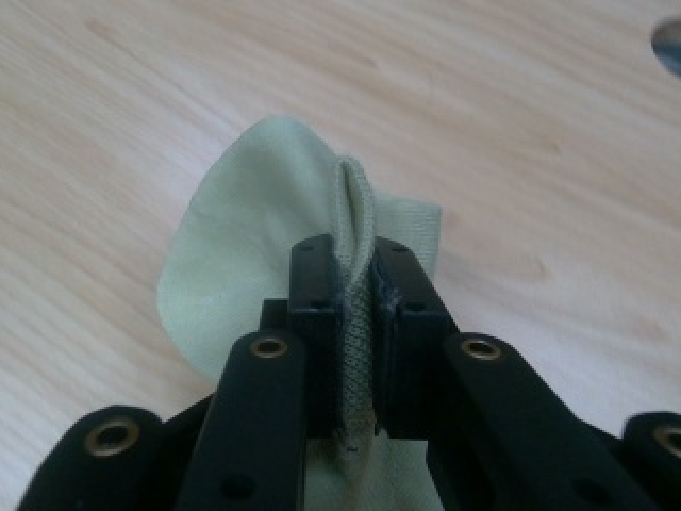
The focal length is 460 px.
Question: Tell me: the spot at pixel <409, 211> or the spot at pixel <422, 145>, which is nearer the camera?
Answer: the spot at pixel <409, 211>

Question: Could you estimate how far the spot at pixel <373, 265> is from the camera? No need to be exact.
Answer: around 9 centimeters

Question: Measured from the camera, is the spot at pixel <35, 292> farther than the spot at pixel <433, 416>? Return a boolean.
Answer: true

